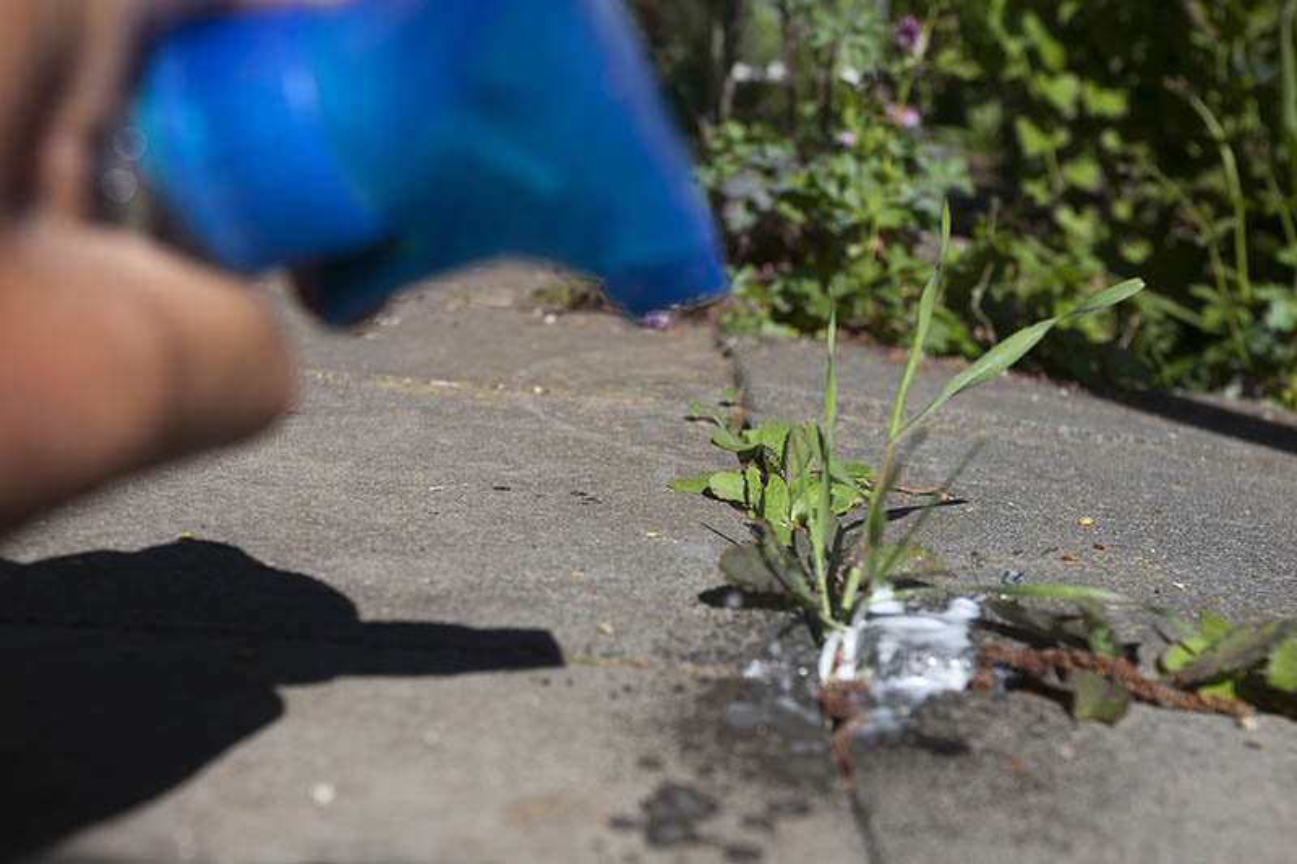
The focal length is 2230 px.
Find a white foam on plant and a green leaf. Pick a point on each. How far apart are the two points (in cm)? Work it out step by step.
White foam on plant: at (902, 655), depth ≈ 61.9 cm
Green leaf: at (1017, 350), depth ≈ 64.8 cm
Gap in the image plane ≈ 9.3 cm
Depth gap = 64.8 - 61.9 = 2.9 cm
Total distance = √(gap in the image plane² + depth gap²) = √(9.3² + 2.9²) = 9.7 cm
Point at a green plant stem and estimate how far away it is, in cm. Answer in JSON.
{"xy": [1229, 183], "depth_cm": 129.1}
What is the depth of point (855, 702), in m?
0.594
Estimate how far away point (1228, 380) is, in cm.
125.2
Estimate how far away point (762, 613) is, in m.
0.643
